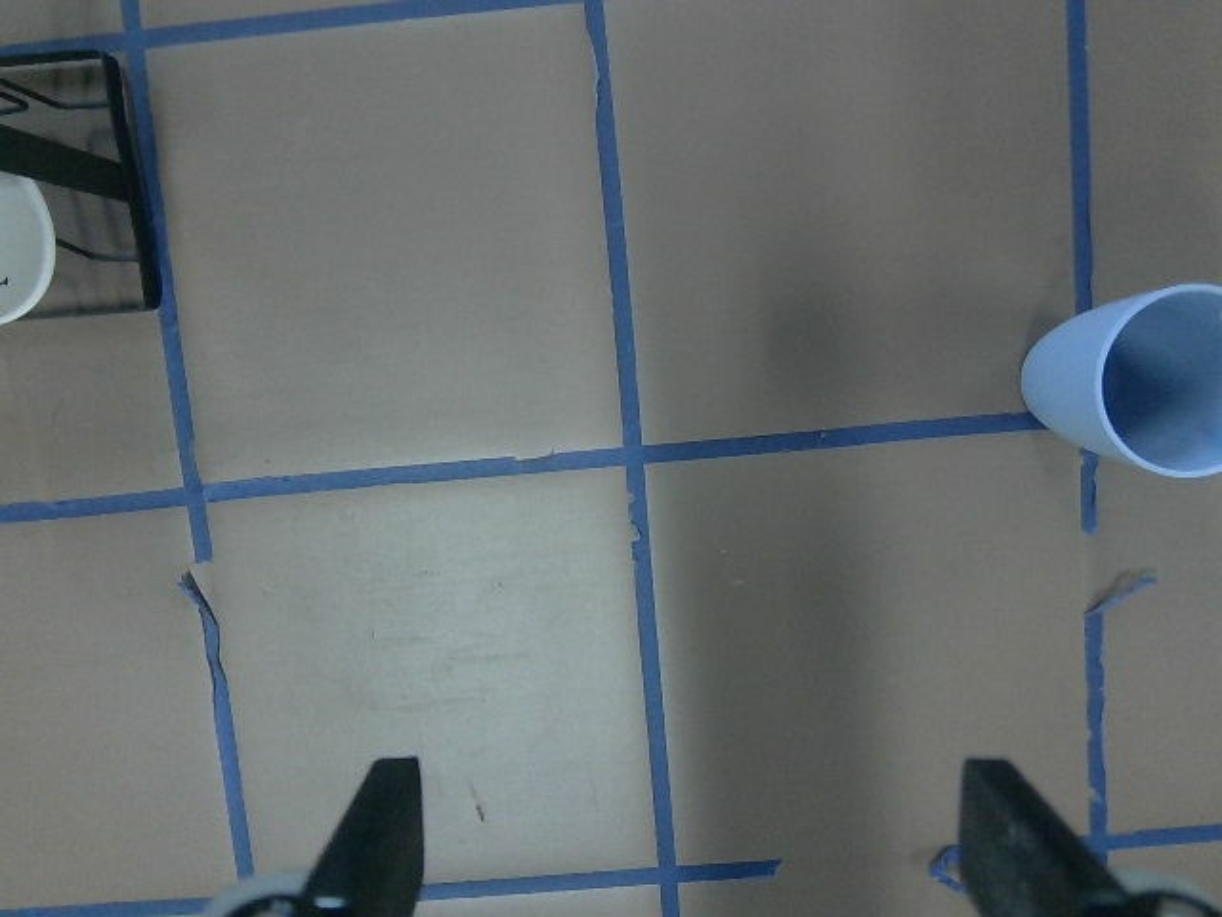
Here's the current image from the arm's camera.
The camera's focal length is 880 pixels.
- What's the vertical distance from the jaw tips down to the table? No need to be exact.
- I'd estimate 317mm.
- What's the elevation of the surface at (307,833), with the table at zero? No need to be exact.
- It's 0mm up.
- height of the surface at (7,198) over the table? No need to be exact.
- It's 94mm up.
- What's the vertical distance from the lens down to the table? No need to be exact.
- It's 471mm up.
